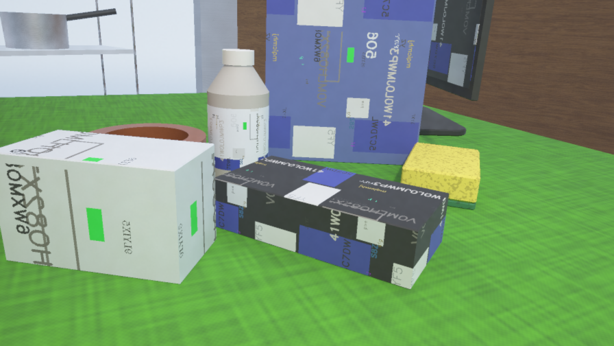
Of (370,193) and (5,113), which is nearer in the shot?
(370,193)

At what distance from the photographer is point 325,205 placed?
0.29m

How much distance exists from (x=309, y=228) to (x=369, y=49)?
259mm

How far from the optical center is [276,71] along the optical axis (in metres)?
0.49

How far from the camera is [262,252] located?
1.017ft

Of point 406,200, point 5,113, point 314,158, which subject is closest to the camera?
point 406,200

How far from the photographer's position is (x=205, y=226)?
30.0 cm

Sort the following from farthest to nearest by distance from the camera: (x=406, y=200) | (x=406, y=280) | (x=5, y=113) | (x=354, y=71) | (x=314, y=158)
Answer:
(x=5, y=113)
(x=314, y=158)
(x=354, y=71)
(x=406, y=200)
(x=406, y=280)

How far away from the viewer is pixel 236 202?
328mm

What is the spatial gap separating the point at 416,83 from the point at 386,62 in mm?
42

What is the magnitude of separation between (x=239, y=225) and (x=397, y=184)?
122mm

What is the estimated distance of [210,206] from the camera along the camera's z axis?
1.007 ft

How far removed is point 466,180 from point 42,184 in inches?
12.76

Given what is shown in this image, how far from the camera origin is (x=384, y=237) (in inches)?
10.77

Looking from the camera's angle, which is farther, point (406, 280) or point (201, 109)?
point (201, 109)

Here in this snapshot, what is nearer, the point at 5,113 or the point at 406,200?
the point at 406,200

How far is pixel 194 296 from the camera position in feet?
0.84

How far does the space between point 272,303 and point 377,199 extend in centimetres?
10.2

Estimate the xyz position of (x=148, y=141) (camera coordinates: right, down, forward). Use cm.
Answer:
(-10.6, -2.1, 30.0)

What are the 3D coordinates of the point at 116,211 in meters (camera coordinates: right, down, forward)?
(-0.110, 0.022, 0.259)

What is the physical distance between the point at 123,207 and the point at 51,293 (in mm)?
62

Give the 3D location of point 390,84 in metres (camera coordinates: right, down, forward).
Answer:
(0.093, -0.098, 0.495)

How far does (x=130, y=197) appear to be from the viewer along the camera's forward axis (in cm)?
25.5
